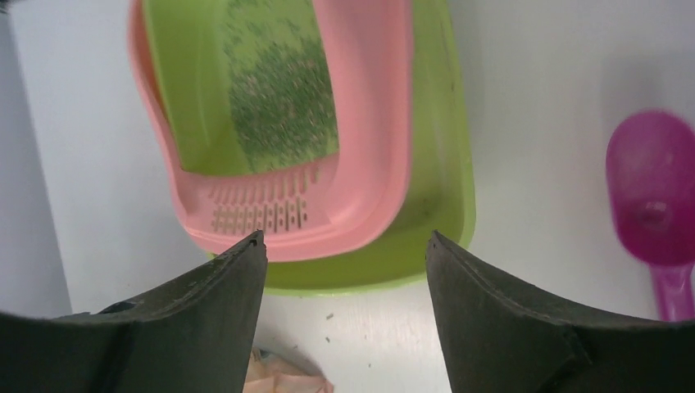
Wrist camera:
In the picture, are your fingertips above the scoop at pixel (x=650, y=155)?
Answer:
no
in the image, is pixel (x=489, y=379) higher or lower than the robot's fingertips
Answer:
lower
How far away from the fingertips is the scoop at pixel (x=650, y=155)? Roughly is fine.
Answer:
26 centimeters
